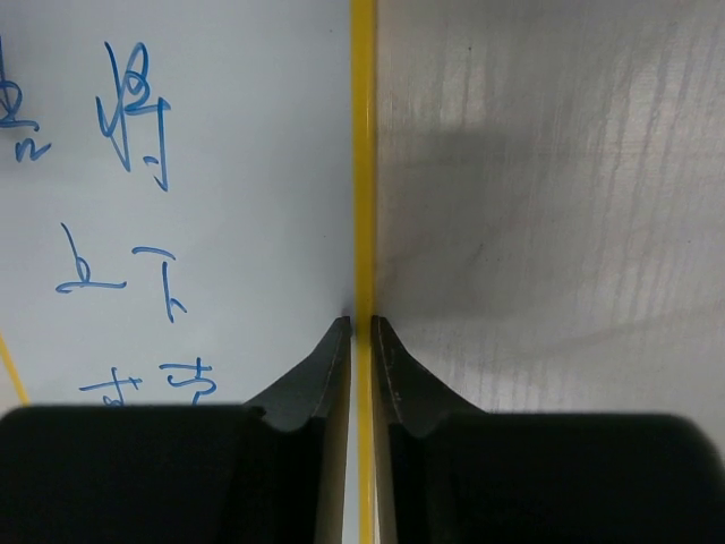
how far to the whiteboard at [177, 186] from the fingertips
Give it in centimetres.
8.3
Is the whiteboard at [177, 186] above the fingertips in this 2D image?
yes
